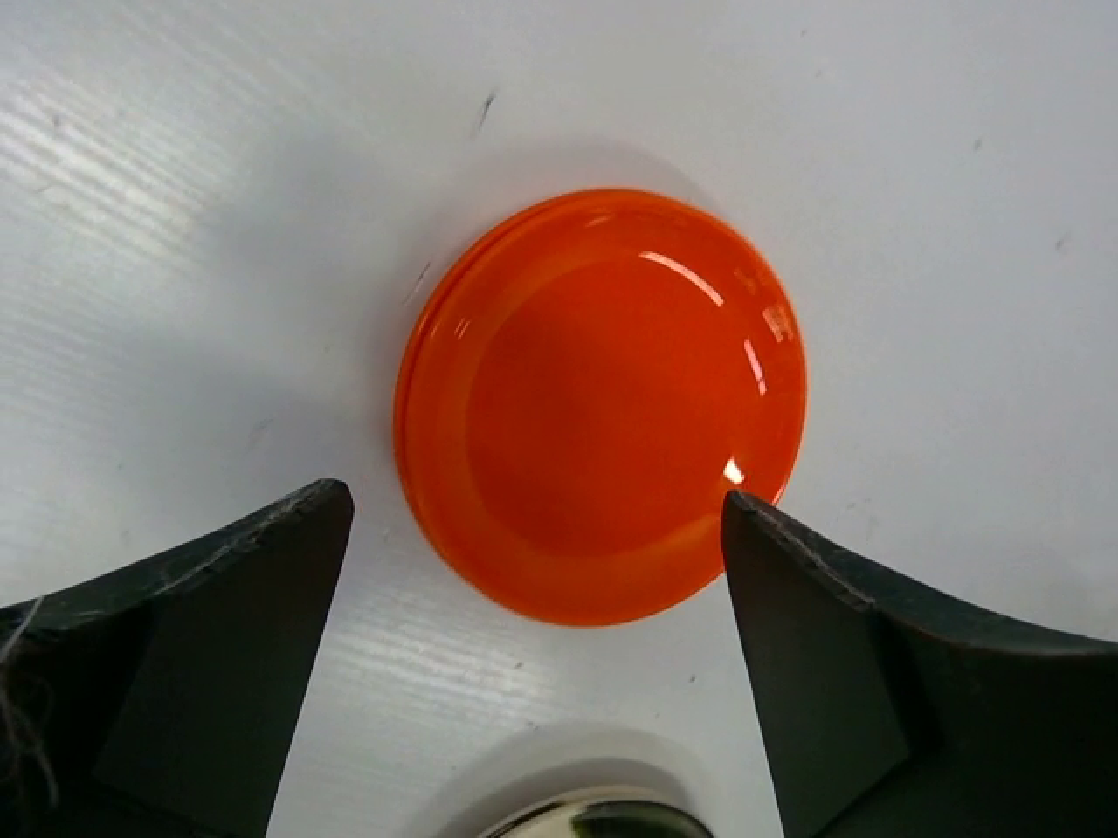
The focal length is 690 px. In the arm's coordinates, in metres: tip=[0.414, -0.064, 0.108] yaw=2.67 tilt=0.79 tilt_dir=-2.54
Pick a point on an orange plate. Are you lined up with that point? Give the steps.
Orange plate: at (603, 376)
Where the gripper would land if lowered vertically: (429, 428)
Offset right in the picture ~ 0.063 m
Offset up in the picture ~ 0.014 m
Picture right, in the arm's axes = (cos(yaw), sin(yaw)) = (cos(2.67), sin(2.67)) = (-0.891, 0.454)
Picture up, in the arm's axes = (-sin(yaw), cos(yaw)) = (-0.454, -0.891)
Move = offset right * picture right + offset up * picture up = 0.063 * (-0.891, 0.454) + 0.014 * (-0.454, -0.891) = (-0.062, 0.016) m
New position = tip + move = (0.414, -0.064) + (-0.062, 0.016) = (0.352, -0.048) m
Length of the move = sqrt((-0.062)**2 + 0.016**2) = 0.064 m
Lined up (within 0.02 m)? 0.064 >= 0.02, so no
